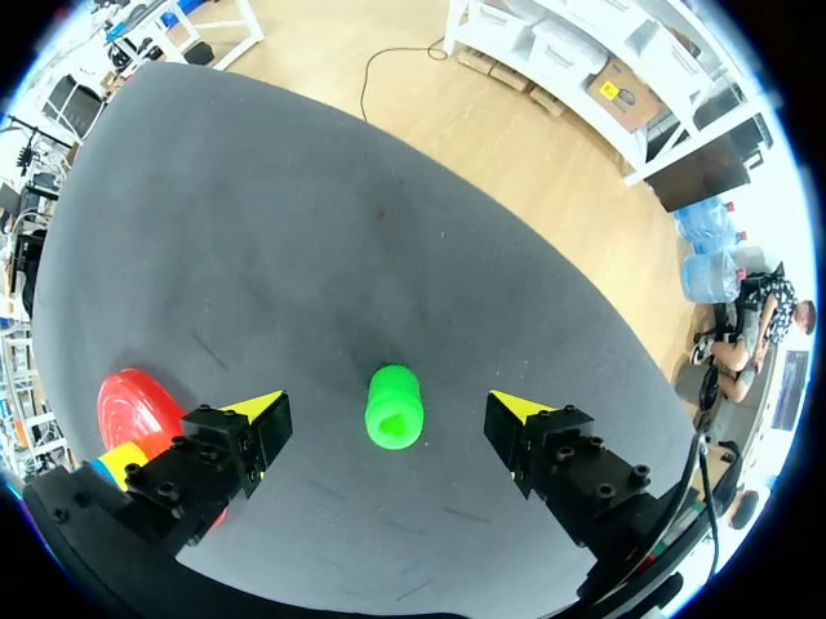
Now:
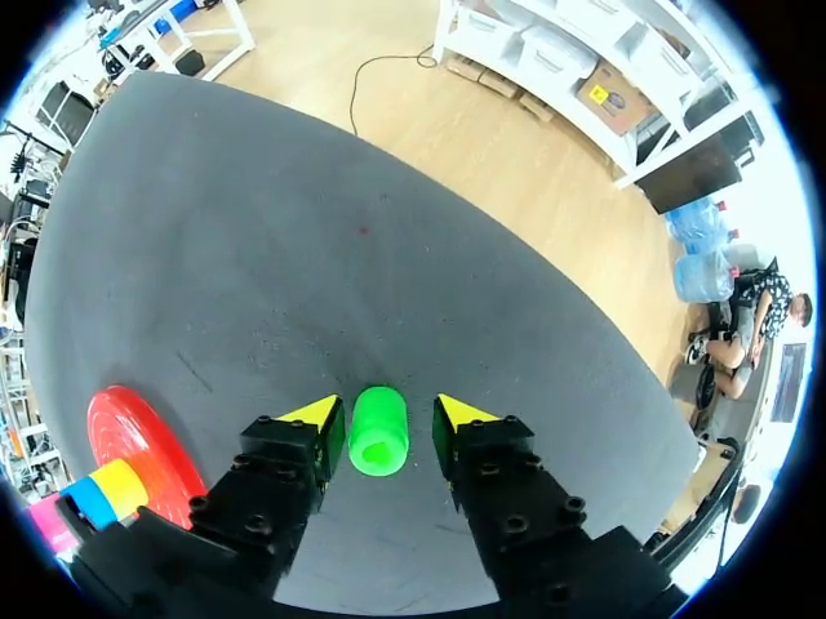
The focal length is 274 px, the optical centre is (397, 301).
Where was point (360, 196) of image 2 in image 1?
[377, 183]
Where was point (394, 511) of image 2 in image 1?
[403, 492]
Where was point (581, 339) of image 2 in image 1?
[587, 327]
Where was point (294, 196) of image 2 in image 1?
[313, 183]
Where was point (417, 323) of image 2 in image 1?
[431, 305]
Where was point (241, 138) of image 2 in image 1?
[259, 127]
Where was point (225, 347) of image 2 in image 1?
[242, 328]
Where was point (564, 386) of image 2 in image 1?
[570, 372]
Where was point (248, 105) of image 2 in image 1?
[265, 94]
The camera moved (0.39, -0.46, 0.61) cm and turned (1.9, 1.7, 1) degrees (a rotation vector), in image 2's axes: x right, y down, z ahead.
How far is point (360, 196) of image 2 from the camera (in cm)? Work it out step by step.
Match in image 1: (377, 183)
Lens distortion: too large to triangulate
Depth by eye ≈ 14.9 cm
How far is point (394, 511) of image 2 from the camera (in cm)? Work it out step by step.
Match in image 1: (403, 492)
Lens distortion: too large to triangulate
Depth by eye ≈ 13.9 cm
